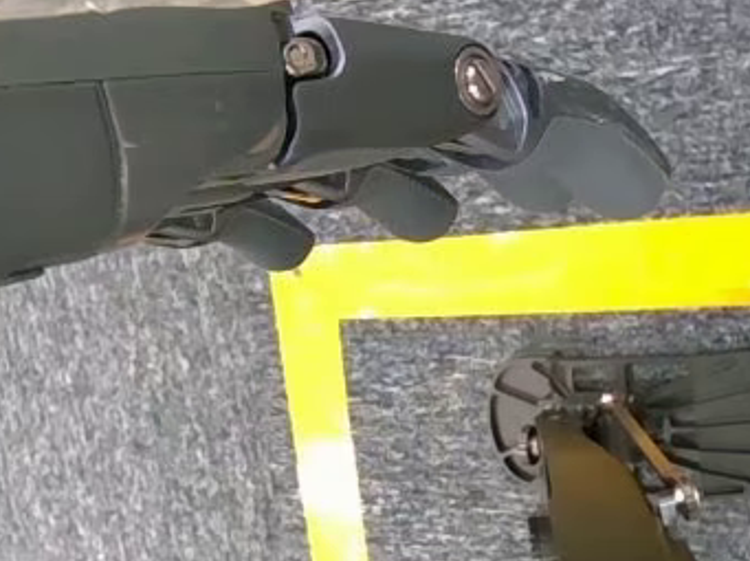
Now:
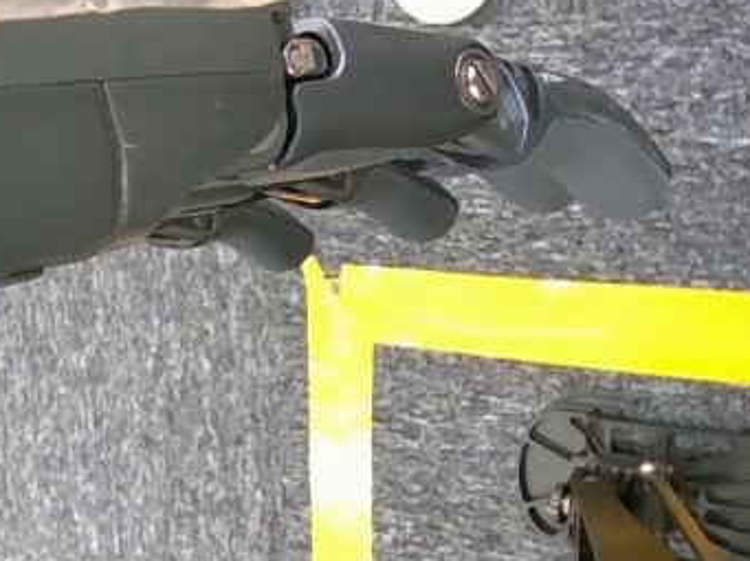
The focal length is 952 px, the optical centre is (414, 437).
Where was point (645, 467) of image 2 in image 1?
[604, 398]
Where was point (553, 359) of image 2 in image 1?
[509, 310]
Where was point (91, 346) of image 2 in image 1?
[73, 362]
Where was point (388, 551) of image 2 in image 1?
[378, 521]
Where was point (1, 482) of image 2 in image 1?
[6, 508]
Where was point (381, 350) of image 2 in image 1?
[347, 325]
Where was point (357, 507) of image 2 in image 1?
[343, 483]
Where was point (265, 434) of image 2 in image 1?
[248, 424]
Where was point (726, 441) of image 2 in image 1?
[683, 365]
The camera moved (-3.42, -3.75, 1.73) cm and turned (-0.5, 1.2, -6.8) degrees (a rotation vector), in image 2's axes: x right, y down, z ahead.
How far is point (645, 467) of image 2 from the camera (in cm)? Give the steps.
In image 1: (604, 398)
Lens distortion: small
With the camera's turn undone = (604, 398) rotated by (0.5, -1.2, 6.8) degrees = (587, 411)
Parallax in x = 587 − 645 = -58 px
Pixels from centre = 587 − 414 = 173 px
Depth = (focal length × move right − pixels from centre × move ahead) / parallax = (952 × (-3.42) − 173 × 1.73) / (-58) = (-3255.84 − 299.29) / (-58) = -3555.13 / (-58) = 61.3 cm
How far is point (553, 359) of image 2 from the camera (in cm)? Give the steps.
In image 1: (509, 310)
Lens distortion: small
With the camera's turn undone = (509, 310) rotated by (0.5, -1.2, 6.8) degrees = (504, 313)
Parallax in x = 504 − 553 = -49 px
Pixels from centre = 504 − 414 = 90 px
Depth = (focal length × move right − pixels from centre × move ahead) / parallax = (952 × (-3.42) − 90 × 1.73) / (-49) = (-3255.84 − 155.7) / (-49) = -3411.54 / (-49) = 69.6 cm
